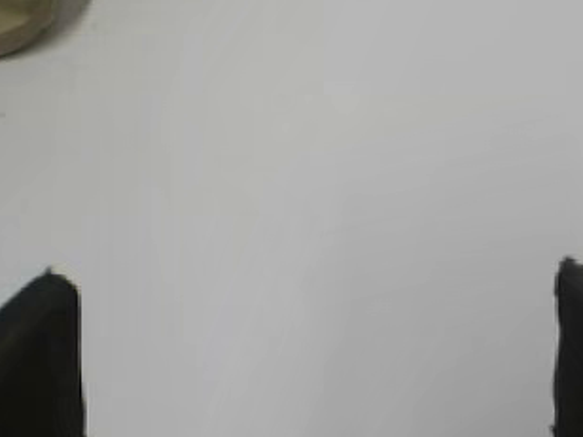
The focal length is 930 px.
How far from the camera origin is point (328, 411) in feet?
1.090

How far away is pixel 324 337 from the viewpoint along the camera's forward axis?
0.345 metres

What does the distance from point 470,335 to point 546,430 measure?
0.041 m

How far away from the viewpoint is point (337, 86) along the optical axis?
0.398 metres

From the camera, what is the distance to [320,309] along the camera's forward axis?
13.79 inches

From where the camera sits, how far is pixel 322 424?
13.01 inches

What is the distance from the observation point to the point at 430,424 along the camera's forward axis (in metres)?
0.325

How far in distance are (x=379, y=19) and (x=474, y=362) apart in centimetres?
16.3

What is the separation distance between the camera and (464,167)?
37.1cm

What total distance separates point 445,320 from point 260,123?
0.381 feet

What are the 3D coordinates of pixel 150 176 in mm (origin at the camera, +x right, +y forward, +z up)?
(-58, 386, 17)

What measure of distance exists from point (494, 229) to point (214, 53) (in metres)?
0.149

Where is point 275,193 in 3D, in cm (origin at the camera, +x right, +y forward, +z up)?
(-0.6, 37.6, 1.0)

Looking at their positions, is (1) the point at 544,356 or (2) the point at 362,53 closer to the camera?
(1) the point at 544,356

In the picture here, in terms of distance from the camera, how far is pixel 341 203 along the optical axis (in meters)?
0.370

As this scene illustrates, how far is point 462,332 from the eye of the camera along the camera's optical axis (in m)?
0.339

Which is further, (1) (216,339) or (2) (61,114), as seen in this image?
(2) (61,114)

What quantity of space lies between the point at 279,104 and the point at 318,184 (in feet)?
0.144

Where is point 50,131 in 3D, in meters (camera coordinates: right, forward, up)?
(-0.104, 0.403, 0.038)

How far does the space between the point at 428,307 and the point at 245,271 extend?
0.072 meters
